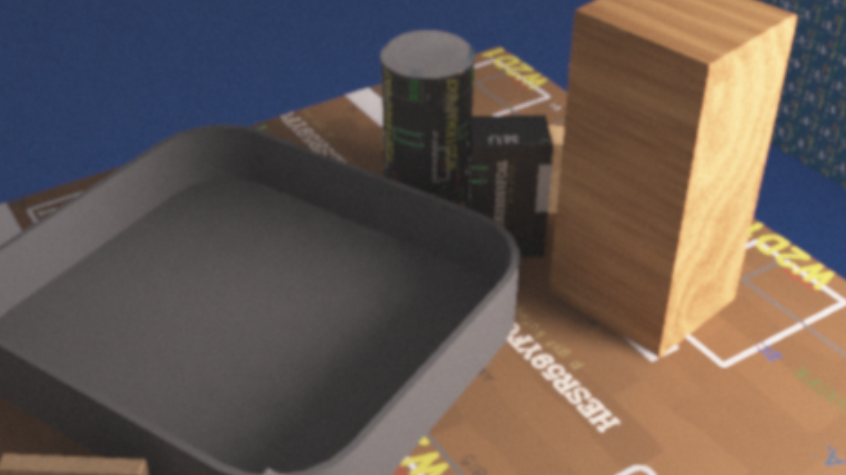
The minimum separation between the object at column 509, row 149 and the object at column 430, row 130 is 0.7in.
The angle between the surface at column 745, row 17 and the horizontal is 0°.
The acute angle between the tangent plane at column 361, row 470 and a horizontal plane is 90°.
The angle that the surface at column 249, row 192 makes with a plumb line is 89°.
